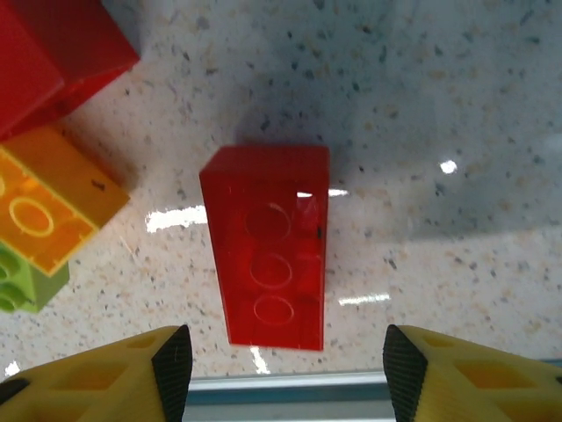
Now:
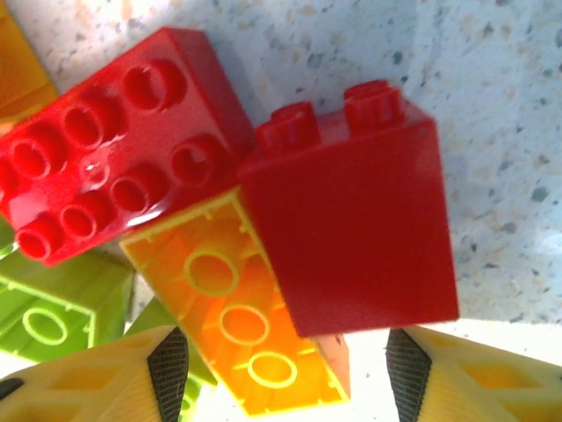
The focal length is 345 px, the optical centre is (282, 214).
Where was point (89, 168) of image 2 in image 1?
out of view
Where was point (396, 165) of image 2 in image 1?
out of view
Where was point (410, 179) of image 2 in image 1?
out of view
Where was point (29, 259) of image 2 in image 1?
out of view
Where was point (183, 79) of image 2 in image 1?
out of view
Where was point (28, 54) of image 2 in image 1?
out of view
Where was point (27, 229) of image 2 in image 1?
out of view
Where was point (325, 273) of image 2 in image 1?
out of view
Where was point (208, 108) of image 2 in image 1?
out of view
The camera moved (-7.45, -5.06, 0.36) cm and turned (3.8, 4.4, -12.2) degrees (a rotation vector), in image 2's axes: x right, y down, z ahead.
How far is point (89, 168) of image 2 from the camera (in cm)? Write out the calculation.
Same point in image 1: out of view, so can't triangulate
Depth by eye ≈ 7.5 cm
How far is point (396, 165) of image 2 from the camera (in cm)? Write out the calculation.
Same point in image 1: out of view, so can't triangulate
Depth by eye ≈ 5.2 cm
